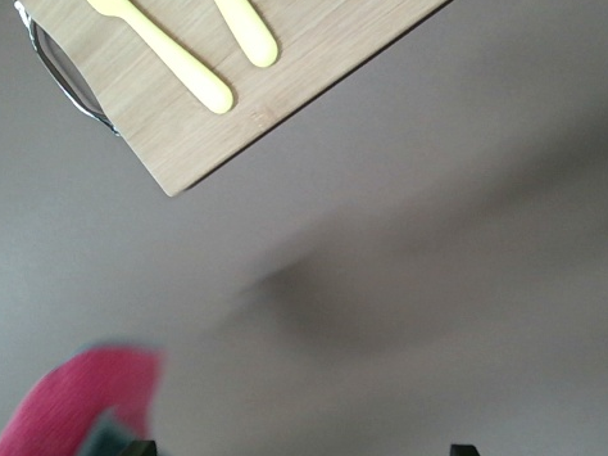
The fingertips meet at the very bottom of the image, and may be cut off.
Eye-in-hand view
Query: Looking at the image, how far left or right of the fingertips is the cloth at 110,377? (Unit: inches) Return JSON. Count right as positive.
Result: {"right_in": -3.6}
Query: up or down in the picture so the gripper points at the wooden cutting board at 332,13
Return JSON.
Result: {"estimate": "up"}
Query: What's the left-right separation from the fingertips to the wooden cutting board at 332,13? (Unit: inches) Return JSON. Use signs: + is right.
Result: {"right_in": 0.3}
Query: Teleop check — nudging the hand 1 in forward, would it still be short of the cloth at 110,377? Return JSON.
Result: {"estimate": true}
